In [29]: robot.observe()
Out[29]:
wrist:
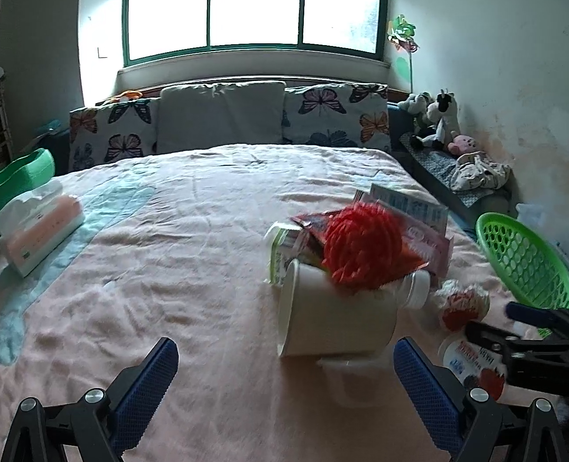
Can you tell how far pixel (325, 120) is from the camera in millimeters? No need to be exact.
approximately 1169 mm

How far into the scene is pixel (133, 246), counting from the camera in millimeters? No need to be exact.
approximately 318 mm

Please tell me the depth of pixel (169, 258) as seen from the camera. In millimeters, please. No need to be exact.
approximately 298 mm

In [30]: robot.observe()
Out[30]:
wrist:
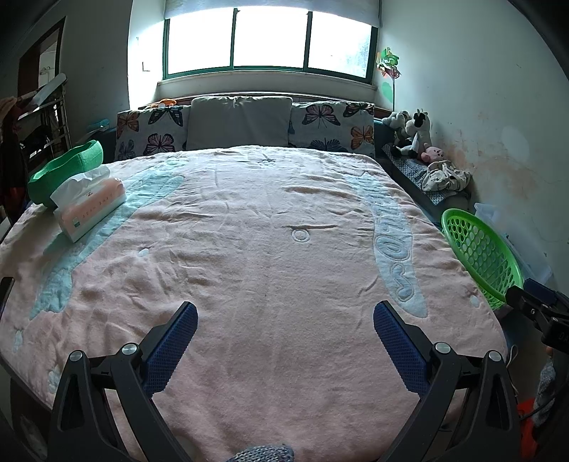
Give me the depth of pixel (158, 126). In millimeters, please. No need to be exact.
approximately 965 mm

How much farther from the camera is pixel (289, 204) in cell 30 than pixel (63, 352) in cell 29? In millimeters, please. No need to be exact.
192 mm

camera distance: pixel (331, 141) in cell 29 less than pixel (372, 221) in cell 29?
no

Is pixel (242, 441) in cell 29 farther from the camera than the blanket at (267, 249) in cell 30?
no

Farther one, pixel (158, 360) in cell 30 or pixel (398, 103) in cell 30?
pixel (398, 103) in cell 30

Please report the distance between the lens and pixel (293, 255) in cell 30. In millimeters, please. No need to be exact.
approximately 279 mm

